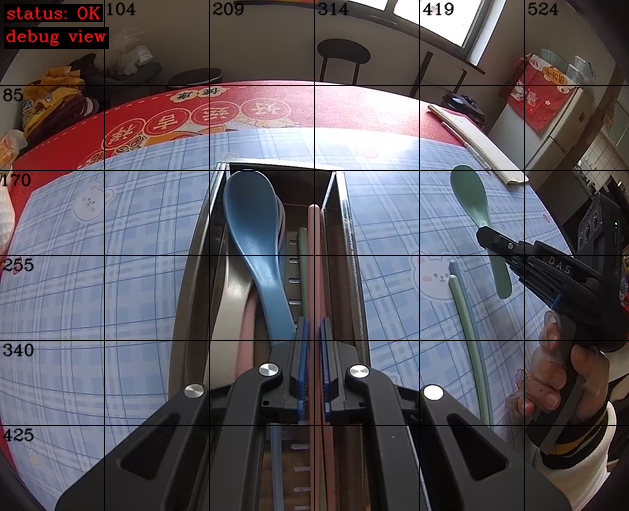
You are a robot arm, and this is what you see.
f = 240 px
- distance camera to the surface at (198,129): 9.8 in
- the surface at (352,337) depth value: 4.7 in
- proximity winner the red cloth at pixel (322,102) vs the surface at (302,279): the surface at (302,279)
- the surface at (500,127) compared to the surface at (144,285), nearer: the surface at (144,285)
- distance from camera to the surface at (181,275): 6.1 in
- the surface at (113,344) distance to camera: 4.6 in
